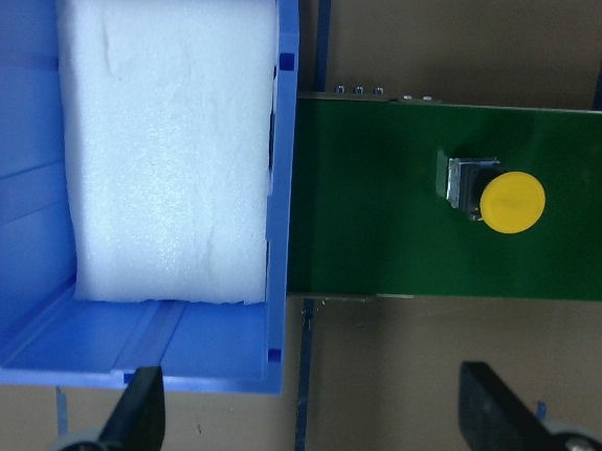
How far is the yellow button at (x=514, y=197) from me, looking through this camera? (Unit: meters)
About 0.297m.
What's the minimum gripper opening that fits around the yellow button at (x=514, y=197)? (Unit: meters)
About 0.038m.
